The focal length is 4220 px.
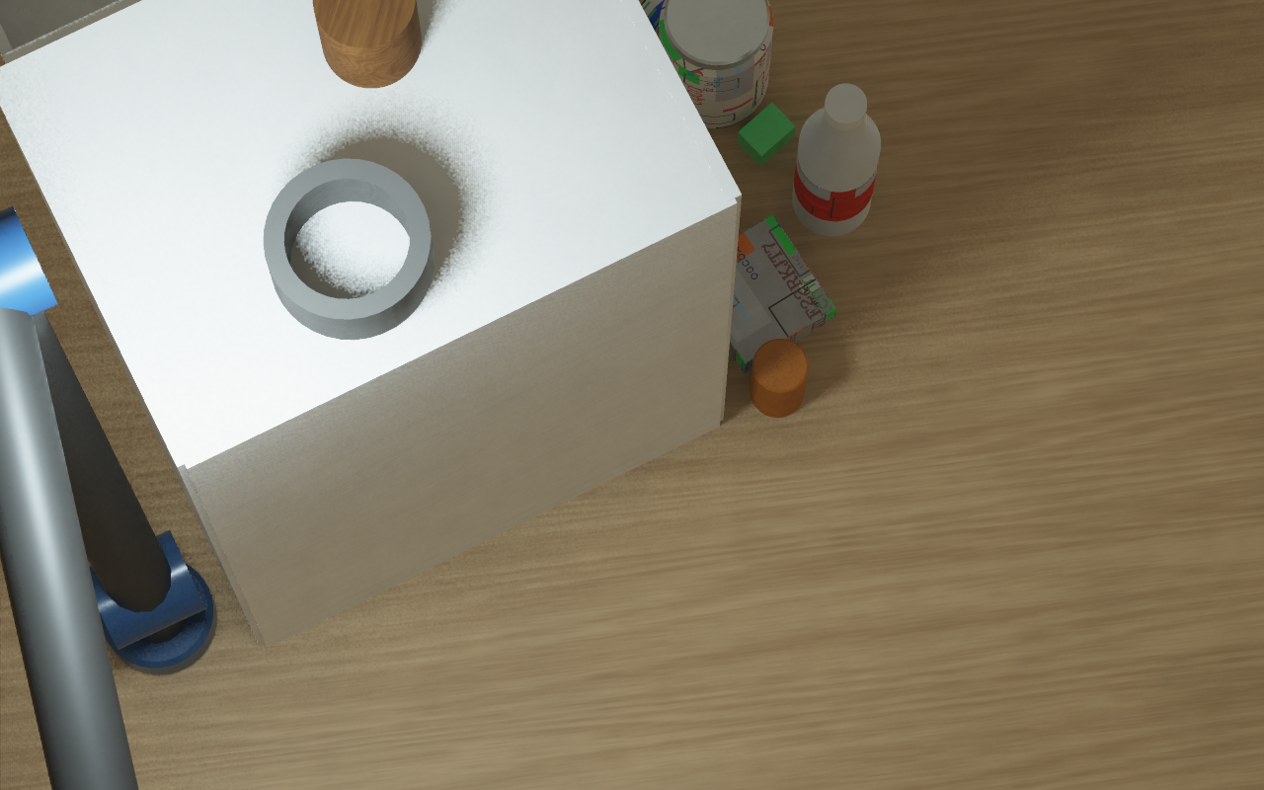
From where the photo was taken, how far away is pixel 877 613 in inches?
123.35

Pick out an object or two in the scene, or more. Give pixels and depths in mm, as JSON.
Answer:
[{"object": "bottle", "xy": [836, 164], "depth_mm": 3054}, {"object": "jar", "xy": [720, 54], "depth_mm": 3086}]

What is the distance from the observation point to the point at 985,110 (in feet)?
10.60

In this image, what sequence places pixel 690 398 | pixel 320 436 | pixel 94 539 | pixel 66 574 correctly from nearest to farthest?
pixel 66 574 < pixel 320 436 < pixel 94 539 < pixel 690 398

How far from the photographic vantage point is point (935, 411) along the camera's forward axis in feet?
10.40

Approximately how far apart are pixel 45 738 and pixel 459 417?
1.410 ft

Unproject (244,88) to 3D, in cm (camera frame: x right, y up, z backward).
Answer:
(-24.1, 19.1, -262.8)

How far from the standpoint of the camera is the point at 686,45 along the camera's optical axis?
121.58 inches

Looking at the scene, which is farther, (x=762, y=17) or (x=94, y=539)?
(x=762, y=17)

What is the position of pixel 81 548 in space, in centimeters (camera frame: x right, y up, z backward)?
(-32.2, -9.0, -246.8)

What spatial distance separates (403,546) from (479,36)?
524mm

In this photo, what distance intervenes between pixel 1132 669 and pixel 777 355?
351 millimetres

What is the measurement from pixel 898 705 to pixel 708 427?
0.25m

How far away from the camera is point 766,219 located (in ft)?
10.43

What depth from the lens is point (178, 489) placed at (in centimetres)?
315.7

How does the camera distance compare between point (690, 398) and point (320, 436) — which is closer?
point (320, 436)

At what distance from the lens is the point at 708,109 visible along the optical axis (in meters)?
3.18

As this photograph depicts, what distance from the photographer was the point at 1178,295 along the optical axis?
3.19m
